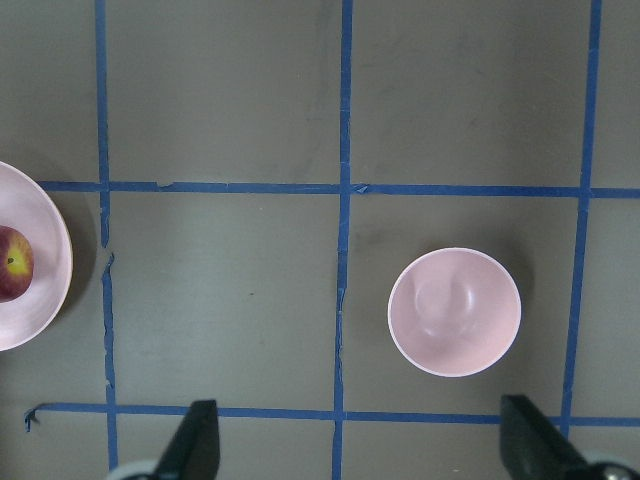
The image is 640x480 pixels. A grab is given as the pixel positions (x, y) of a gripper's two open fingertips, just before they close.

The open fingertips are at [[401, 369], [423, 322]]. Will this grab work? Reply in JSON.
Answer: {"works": true}

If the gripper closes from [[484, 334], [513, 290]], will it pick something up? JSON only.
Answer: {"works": false, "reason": "finger_hits_object"}

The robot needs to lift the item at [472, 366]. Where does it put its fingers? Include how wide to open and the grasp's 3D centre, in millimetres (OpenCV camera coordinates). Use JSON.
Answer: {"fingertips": [[469, 309], [528, 315]], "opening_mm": 56, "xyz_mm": [169, 67, 442]}

